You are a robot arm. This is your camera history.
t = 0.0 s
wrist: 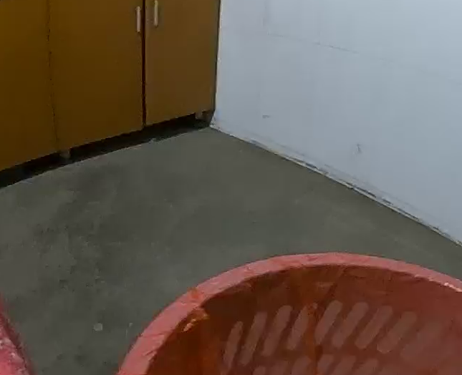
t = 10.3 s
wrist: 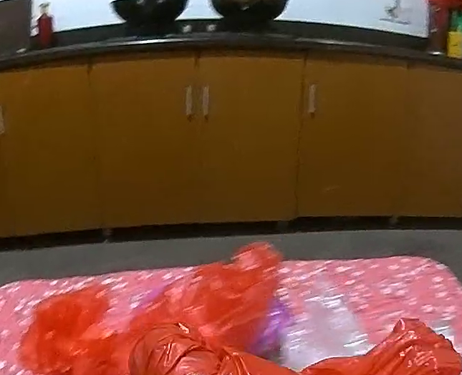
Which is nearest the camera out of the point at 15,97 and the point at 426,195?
point at 15,97
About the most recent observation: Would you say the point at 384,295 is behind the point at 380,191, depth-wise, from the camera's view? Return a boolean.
false
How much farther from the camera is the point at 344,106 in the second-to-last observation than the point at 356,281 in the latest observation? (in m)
1.05
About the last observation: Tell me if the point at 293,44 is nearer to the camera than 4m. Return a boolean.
true
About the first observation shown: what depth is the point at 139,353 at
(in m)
0.20
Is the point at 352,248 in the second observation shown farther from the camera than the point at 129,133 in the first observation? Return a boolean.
false
